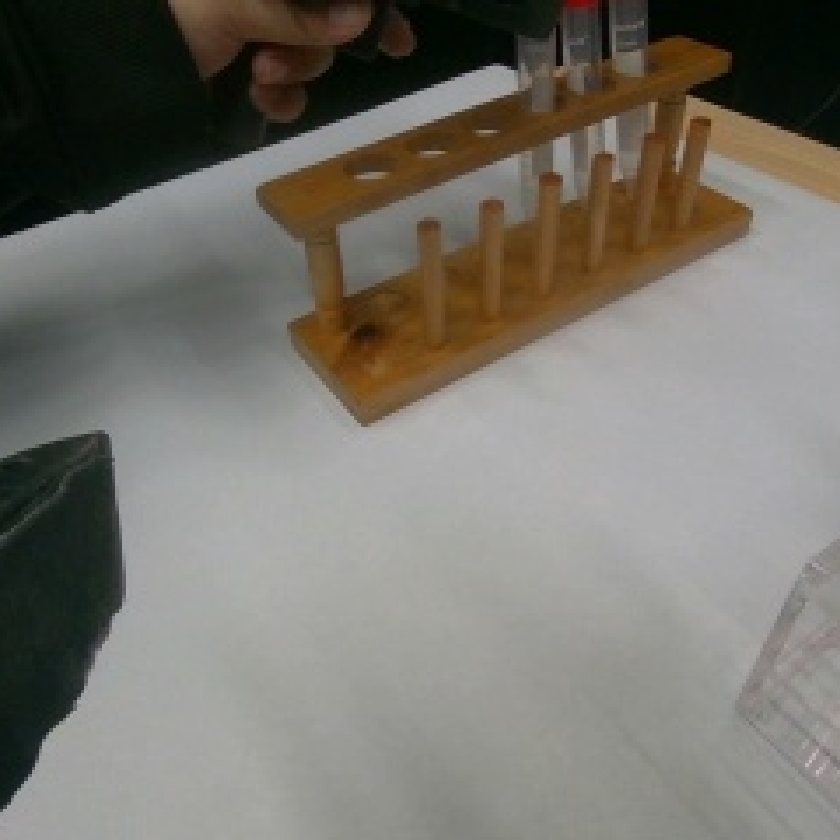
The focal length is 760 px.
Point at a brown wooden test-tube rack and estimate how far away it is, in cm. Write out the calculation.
Pixel: (393, 341)
Edges: (316, 303), (701, 154)
Size in the image = √((701 - 316)² + (303 - 154)²) = 413 px
Physical size ≈ 19.2 cm
Distance from the camera = focal length · physical size / size in the image = 760 · 19.2 / 413 = 35.3 cm
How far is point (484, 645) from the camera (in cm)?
24.7
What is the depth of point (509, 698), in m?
0.234
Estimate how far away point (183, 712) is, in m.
0.237
